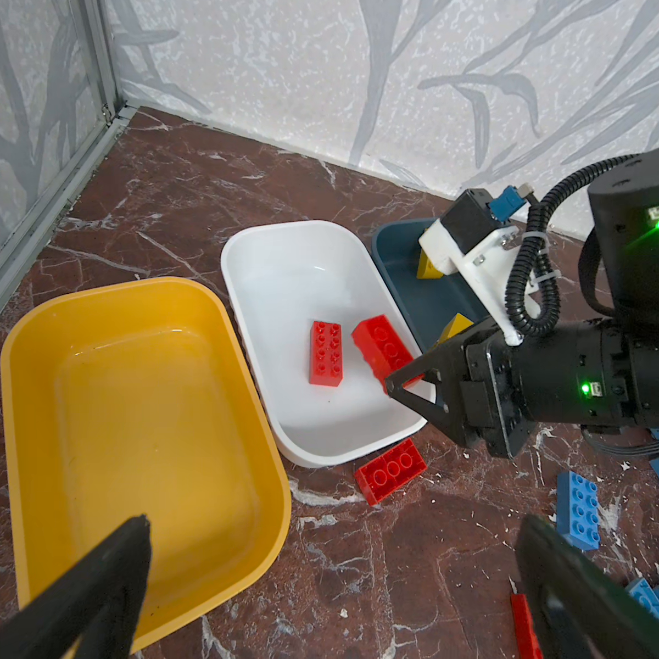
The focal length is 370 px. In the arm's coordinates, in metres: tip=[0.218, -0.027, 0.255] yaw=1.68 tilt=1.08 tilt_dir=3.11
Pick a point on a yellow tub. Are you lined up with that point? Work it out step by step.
Yellow tub: pixel (139, 429)
Spot straight below the gripper: (258, 576)
Offset right in the image ~ -0.108 m
Offset up in the image ~ 0.105 m
Image right, in the arm's axes = (cos(yaw), sin(yaw)) = (cos(1.68), sin(1.68)) = (-0.109, 0.994)
Image up, in the arm's axes = (-sin(yaw), cos(yaw)) = (-0.994, -0.109)
Move = offset right * image right + offset up * image up = -0.108 * (-0.109, 0.994) + 0.105 * (-0.994, -0.109) = (-0.093, -0.119) m
New position = tip + move = (0.218, -0.027) + (-0.093, -0.119) = (0.125, -0.146) m
Distance to move = sqrt((-0.093)**2 + (-0.119)**2) = 0.151 m
Lined up (within 0.02 m)? 0.151 >= 0.02, so no
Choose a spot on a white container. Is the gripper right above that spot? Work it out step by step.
White container: pixel (300, 273)
Spot straight below the gripper: (258, 576)
Offset right in the image ~ 0.027 m
Offset up in the image ~ 0.302 m
Image right, in the arm's axes = (cos(yaw), sin(yaw)) = (cos(1.68), sin(1.68)) = (-0.109, 0.994)
Image up, in the arm's axes = (-sin(yaw), cos(yaw)) = (-0.994, -0.109)
Move = offset right * image right + offset up * image up = 0.027 * (-0.109, 0.994) + 0.302 * (-0.994, -0.109) = (-0.303, -0.006) m
New position = tip + move = (0.218, -0.027) + (-0.303, -0.006) = (-0.085, -0.033) m
Distance to move = sqrt((-0.303)**2 + (-0.006)**2) = 0.303 m
Lined up (within 0.02 m)? 0.303 >= 0.02, so no
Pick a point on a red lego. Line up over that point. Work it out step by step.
Red lego: pixel (398, 465)
Spot straight below the gripper: (258, 576)
Offset right in the image ~ 0.129 m
Offset up in the image ~ 0.086 m
Image right, in the arm's axes = (cos(yaw), sin(yaw)) = (cos(1.68), sin(1.68)) = (-0.109, 0.994)
Image up, in the arm's axes = (-sin(yaw), cos(yaw)) = (-0.994, -0.109)
Move = offset right * image right + offset up * image up = 0.129 * (-0.109, 0.994) + 0.086 * (-0.994, -0.109) = (-0.100, 0.119) m
New position = tip + move = (0.218, -0.027) + (-0.100, 0.119) = (0.118, 0.092) m
Distance to move = sqrt((-0.100)**2 + 0.119**2) = 0.155 m
Lined up to begin with (within 0.02 m)? 0.155 >= 0.02, so no
